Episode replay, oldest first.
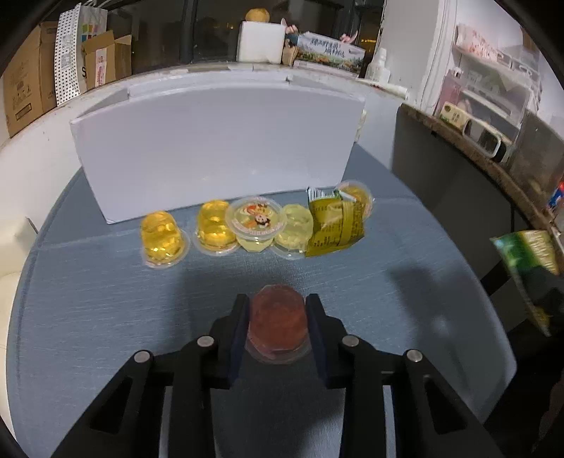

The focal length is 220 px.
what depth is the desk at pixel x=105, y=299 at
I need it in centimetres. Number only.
12.9
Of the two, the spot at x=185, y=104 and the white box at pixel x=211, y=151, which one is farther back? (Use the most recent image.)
white box at pixel x=211, y=151
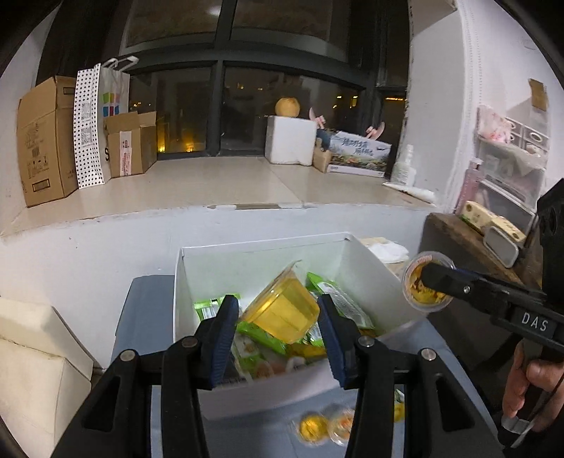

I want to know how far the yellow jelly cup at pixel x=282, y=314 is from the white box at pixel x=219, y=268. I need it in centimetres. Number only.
22.0
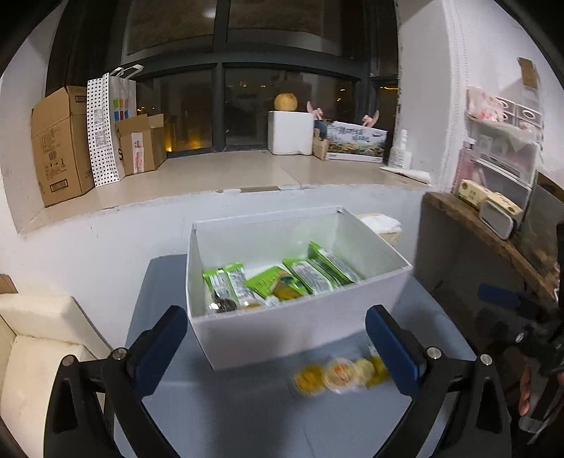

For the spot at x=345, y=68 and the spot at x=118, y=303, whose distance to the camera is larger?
spot at x=345, y=68
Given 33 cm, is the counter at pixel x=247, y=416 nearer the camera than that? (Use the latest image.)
Yes.
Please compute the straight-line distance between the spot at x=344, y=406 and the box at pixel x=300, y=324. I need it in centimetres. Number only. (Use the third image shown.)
13.1
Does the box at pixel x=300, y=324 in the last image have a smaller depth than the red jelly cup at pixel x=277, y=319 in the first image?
No.
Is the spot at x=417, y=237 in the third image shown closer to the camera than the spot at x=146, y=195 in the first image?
No.
